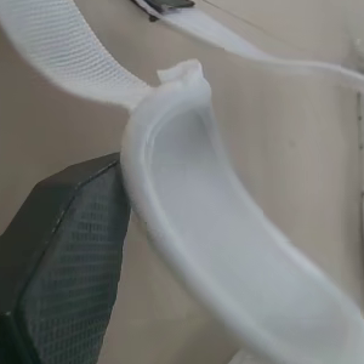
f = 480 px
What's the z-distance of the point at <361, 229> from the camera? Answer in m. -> 0.368 m
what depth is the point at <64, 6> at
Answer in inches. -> 5.2 in
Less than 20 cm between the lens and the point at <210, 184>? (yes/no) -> yes
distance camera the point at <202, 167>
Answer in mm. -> 111 mm
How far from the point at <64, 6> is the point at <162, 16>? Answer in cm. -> 5.7 cm
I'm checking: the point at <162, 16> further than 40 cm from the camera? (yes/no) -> no
